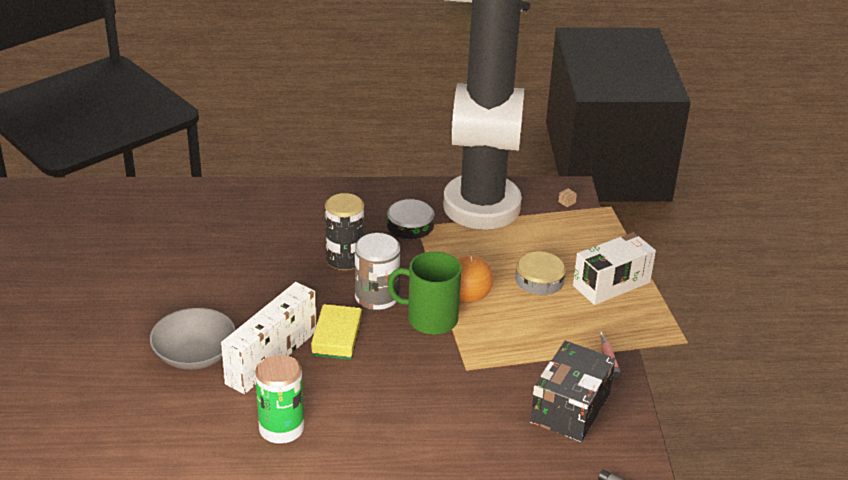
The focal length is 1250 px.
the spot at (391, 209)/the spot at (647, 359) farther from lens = spot at (647, 359)
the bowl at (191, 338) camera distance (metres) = 2.00
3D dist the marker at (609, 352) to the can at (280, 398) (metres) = 0.55
